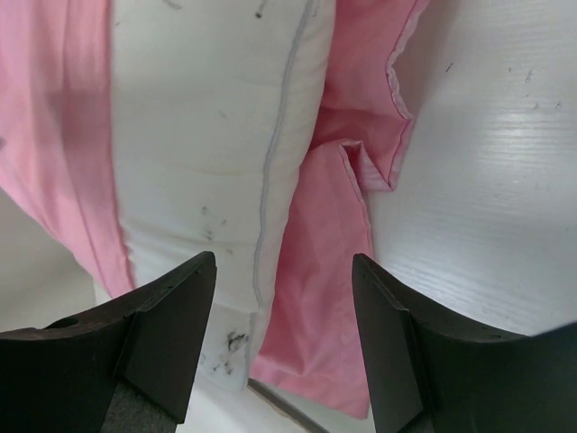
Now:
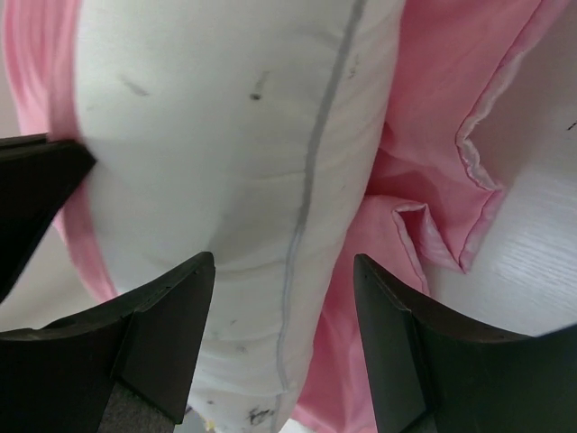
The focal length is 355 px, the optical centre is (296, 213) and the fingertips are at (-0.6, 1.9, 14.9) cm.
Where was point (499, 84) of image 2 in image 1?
[408, 32]
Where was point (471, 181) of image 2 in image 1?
[394, 107]
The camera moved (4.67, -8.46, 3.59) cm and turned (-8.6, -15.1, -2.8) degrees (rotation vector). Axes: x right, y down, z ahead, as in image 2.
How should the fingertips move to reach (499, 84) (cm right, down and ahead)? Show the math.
Same point in image 1: (408, 32)
Lens distortion: small
Without the rotation = (408, 32) rotated by (8.6, 15.1, 2.8) degrees = (556, -65)
Shift in y = -65 − 84 = -149 px
Pixels from centre = -65 − 213 = -278 px
Depth = (focal length × move down − pixels from centre × move ahead) ÷ shift = (355 × (-8.46) − (-278) × 3.59) ÷ (-149) = (-3003.3 − (-998.02)) ÷ (-149) = -2005.28 ÷ (-149) = 13.5 cm
Right of the camera ≈ 7.9 cm
Down from the camera ≈ -5.0 cm
Offset = (right, down, depth) − fingertips = (7.9, -5.0, 13.5) − (-0.6, 1.9, 14.9) = (8.5, -6.9, -1.4) cm
Would the fingertips close on that exact spot? no
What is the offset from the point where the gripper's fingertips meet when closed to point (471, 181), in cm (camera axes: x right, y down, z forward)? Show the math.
Same point in image 1: (394, 107)
Lens distortion: small
Without the rotation = (394, 107) rotated by (8.6, 15.1, 2.8) degrees = (524, 36)
Shift in y = 36 − 181 = -145 px
Pixels from centre = 36 − 213 = -177 px
Depth = (focal length × move down − pixels from centre × move ahead) ÷ shift = (355 × (-8.46) − (-177) × 3.59) ÷ (-145) = (-3003.3 − (-635.43)) ÷ (-145) = -2367.87 ÷ (-145) = 16.3 cm
Right of the camera = (x − centre x) × depth ÷ focal length = (471 − 296) × 16.3 ÷ 355 = 8.0 cm
Down from the camera = (y − centre y) × depth ÷ focal length = (181 − 213) × 16.3 ÷ 355 = -1.5 cm
Offset = (right, down, depth) − fingertips = (8.0, -1.5, 16.3) − (-0.6, 1.9, 14.9) = (8.6, -3.4, 1.4) cm
Would the fingertips close on that exact spot? no
